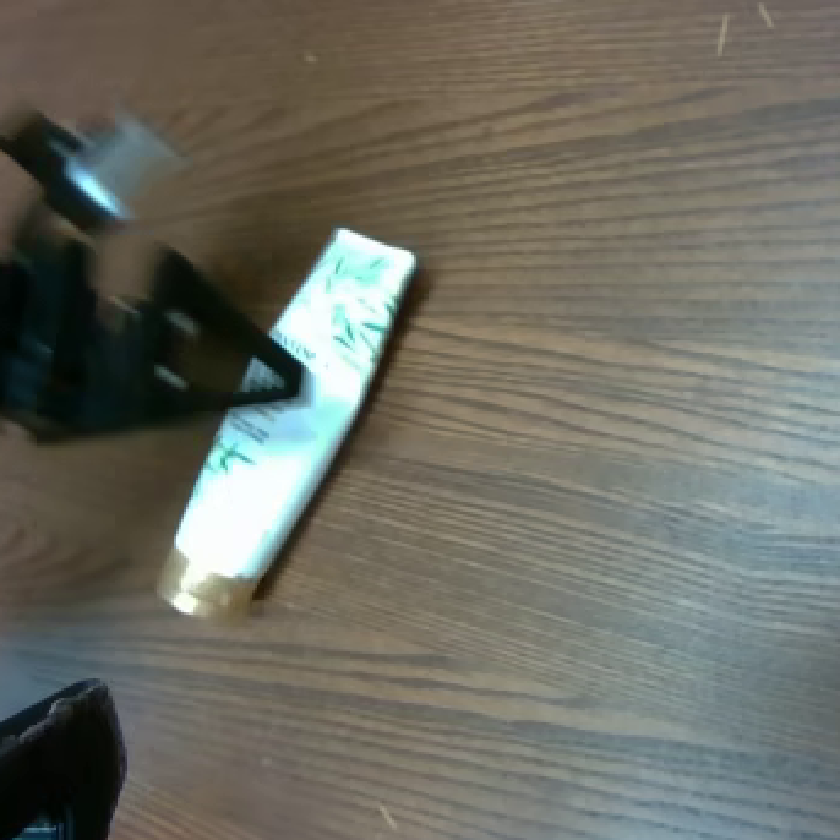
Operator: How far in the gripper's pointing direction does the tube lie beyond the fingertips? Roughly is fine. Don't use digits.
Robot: twenty-nine centimetres
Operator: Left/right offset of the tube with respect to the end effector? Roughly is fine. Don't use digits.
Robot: eleven centimetres to the left
